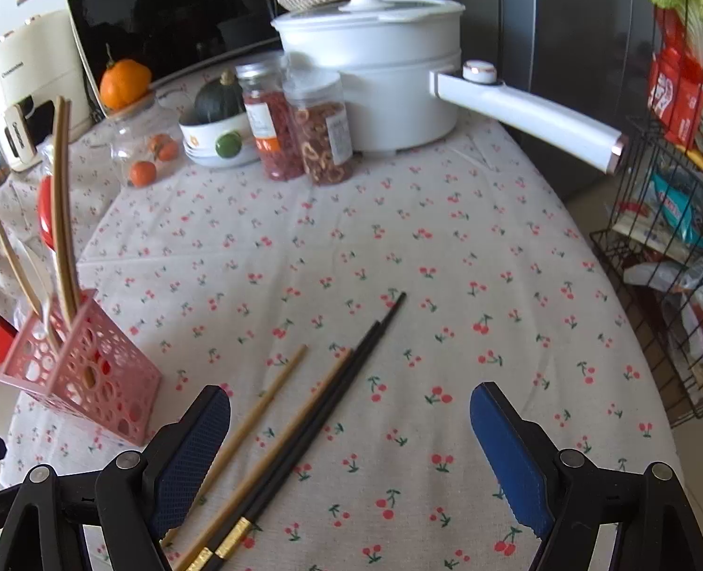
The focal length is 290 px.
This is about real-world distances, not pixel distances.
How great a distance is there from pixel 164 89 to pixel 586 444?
0.73 m

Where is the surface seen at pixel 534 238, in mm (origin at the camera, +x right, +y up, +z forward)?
(172, 44, 291)

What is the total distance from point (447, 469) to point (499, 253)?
18.9 cm

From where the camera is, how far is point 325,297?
0.28m

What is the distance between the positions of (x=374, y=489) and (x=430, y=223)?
0.24 meters

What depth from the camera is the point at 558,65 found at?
43.7cm

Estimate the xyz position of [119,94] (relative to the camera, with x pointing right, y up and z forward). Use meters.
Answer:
(-0.320, 0.265, 0.344)

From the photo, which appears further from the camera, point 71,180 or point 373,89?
point 71,180

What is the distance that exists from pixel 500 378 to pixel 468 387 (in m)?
0.02

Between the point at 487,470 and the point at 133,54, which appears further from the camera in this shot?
the point at 133,54

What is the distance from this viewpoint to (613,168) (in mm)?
221

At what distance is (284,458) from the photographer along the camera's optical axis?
19.4 cm

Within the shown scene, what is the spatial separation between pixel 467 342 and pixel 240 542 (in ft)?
0.67

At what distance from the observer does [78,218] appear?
0.54 m

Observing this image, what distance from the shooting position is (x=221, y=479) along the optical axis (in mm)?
188

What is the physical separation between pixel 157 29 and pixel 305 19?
0.34 meters

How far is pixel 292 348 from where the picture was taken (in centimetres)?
25.2

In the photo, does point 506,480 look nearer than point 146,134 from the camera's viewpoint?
Yes

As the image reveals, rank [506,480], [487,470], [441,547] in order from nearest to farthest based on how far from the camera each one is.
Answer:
[506,480] → [441,547] → [487,470]

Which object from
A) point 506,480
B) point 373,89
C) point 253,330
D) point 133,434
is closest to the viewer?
point 506,480

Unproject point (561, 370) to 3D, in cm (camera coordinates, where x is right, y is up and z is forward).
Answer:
(14.7, -5.9, 20.7)

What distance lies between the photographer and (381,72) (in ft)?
1.01

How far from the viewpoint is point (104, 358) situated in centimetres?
18.2
